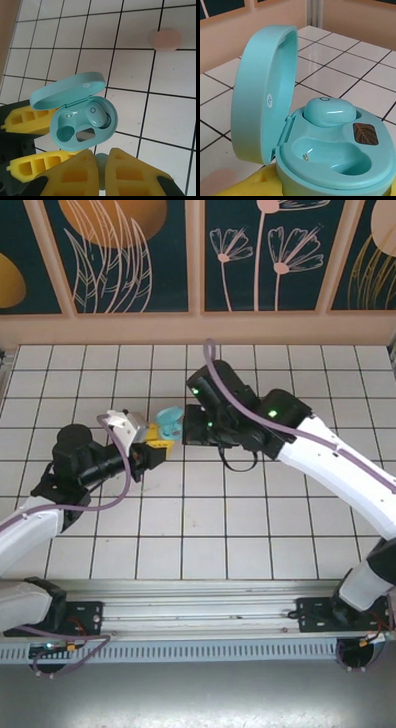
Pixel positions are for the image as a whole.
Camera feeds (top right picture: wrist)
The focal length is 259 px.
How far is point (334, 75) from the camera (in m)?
0.603
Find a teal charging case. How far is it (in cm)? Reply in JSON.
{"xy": [336, 156], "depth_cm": 8.4}
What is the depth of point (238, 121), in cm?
7.6
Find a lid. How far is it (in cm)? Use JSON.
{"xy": [261, 94], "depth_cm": 7.4}
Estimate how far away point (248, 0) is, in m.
0.646
